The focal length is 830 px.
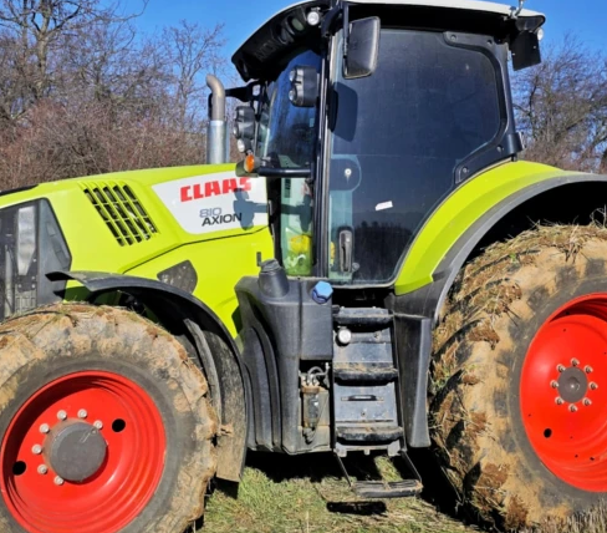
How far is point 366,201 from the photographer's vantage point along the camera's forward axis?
4.29 m

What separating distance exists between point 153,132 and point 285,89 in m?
7.39

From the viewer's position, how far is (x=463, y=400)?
387cm

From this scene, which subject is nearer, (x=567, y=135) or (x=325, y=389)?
(x=325, y=389)

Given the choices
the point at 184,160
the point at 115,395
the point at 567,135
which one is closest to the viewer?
the point at 115,395

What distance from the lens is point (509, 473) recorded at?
3.90 metres

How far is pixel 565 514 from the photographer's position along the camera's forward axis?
4.03 meters

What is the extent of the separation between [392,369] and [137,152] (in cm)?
772

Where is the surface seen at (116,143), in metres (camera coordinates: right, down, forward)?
(-2.59, -1.70, 11.37)

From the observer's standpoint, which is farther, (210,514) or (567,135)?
(567,135)

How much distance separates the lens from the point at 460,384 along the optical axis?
388 cm

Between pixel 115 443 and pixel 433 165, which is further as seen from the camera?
pixel 433 165

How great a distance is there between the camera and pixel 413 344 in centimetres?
408

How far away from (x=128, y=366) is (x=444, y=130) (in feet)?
6.85

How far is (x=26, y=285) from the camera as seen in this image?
4.11 meters

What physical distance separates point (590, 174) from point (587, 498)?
1604mm

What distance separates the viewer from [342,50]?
4.21 m

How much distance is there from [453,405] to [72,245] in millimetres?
2004

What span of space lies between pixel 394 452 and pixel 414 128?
165 cm

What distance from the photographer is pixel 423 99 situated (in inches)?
174

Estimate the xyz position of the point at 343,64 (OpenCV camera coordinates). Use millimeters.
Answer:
(199, -1007, 4194)

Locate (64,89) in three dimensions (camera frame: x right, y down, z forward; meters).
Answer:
(-4.07, -3.01, 13.92)

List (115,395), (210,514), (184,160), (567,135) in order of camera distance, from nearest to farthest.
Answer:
1. (115,395)
2. (210,514)
3. (184,160)
4. (567,135)
